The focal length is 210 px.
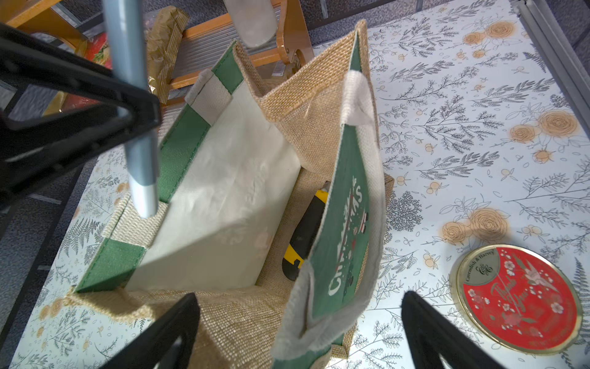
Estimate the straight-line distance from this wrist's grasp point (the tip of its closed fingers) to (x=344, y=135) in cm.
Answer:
8.9

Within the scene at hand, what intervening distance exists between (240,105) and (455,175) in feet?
1.069

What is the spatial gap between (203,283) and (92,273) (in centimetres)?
10.9

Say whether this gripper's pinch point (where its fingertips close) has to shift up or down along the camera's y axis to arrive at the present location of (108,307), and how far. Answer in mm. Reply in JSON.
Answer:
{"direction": "down", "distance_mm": 23}

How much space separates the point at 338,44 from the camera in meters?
0.156

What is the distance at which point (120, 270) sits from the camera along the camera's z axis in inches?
6.78

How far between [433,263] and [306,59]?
0.377 m

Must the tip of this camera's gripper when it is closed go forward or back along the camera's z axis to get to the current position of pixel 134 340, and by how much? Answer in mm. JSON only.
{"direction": "back", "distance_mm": 28}

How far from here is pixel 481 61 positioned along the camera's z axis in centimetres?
36.8

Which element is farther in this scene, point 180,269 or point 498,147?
point 498,147

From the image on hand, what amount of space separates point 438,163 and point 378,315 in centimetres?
23.4

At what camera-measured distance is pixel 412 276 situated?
0.286 m

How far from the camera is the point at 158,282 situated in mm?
199

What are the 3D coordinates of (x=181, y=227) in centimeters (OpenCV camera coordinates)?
(-11.9, 3.9, 21.0)

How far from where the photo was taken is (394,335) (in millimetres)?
269

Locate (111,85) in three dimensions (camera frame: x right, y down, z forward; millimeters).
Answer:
(-89, -45, 98)

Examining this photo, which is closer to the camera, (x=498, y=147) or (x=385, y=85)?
(x=498, y=147)

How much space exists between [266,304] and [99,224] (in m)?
0.598

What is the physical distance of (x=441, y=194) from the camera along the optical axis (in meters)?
0.312

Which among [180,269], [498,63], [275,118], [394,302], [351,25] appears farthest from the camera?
[351,25]

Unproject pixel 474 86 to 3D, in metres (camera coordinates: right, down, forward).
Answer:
(0.305, -0.160, 0.356)

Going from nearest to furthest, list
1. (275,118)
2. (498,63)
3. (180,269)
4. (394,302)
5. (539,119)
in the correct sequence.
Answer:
(275,118), (180,269), (394,302), (539,119), (498,63)

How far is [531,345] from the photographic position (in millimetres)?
204

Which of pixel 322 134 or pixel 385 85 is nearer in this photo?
pixel 322 134

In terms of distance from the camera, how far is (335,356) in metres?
0.273

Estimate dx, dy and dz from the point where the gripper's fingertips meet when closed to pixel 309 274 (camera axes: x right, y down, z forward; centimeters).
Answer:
(0.5, -1.0, 0.7)

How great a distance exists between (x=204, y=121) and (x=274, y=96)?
8.8 cm
